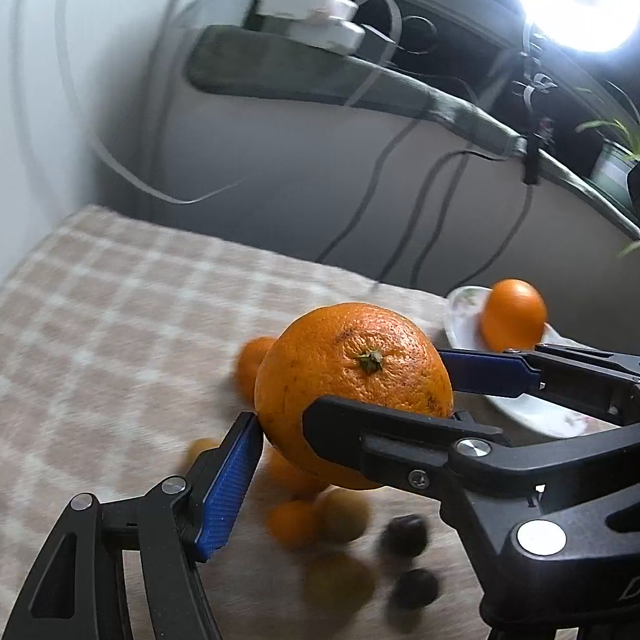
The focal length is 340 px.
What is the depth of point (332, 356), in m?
0.102
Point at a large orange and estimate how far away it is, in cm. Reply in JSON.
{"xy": [514, 316], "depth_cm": 27.2}
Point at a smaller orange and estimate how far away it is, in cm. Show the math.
Position in the image: (249, 361)
Opposite edges: (240, 395), (260, 337)
Size in the image = √((260 - 240)² + (395 - 337)²) = 61 px
Real size ≈ 3.5 cm
Distance = focal length · real size / size in the image = 340 · 3.5 / 61 = 19.5 cm
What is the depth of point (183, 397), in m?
0.176
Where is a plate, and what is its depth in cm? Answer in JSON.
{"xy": [547, 419], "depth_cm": 25.8}
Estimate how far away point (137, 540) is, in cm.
5.5
